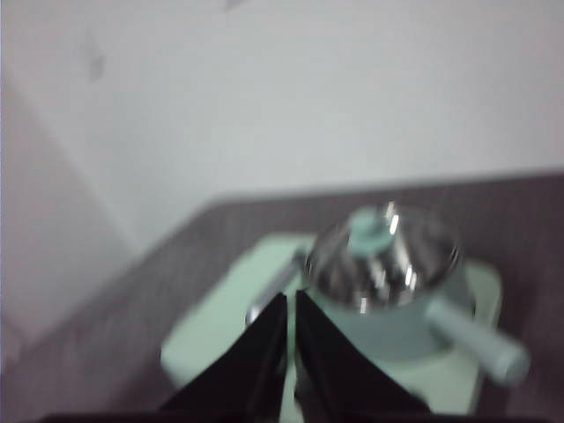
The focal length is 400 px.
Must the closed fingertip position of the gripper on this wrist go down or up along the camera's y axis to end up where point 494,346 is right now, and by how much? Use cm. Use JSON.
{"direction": "down", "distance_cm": 7.1}

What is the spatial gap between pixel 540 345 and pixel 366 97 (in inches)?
20.35

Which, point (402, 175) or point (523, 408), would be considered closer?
point (523, 408)

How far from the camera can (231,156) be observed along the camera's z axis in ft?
3.35

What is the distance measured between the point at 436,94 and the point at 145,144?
788 millimetres

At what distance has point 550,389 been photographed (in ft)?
1.22

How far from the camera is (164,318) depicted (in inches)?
28.63

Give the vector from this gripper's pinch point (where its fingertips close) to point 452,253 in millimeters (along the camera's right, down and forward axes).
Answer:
(149, 10, 244)

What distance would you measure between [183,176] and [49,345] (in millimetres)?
534

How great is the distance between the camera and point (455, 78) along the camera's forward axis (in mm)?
668

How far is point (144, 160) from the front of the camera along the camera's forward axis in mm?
1167

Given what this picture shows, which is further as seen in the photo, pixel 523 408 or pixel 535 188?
pixel 535 188

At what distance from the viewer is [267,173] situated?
100.4 cm

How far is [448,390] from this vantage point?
350 millimetres

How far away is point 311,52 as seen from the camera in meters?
0.77

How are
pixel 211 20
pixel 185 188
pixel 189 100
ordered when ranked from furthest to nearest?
pixel 185 188 → pixel 189 100 → pixel 211 20

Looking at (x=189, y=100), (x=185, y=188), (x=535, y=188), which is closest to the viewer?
(x=535, y=188)

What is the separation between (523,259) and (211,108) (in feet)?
2.38

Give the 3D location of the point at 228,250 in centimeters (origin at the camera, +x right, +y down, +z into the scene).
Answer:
(-13.2, 8.9, 86.7)

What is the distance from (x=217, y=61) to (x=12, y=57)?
0.69 m

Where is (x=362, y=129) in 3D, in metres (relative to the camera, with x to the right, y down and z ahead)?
(0.150, -0.166, 0.814)

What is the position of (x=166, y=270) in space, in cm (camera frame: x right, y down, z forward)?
(-27.5, 13.5, 89.6)

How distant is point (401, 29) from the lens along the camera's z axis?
66.5cm

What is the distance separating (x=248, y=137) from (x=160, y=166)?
34.1 centimetres

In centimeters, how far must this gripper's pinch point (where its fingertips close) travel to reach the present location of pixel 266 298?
33.0

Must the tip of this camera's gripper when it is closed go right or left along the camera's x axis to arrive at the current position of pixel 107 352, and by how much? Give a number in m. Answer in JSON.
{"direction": "left", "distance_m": 0.319}
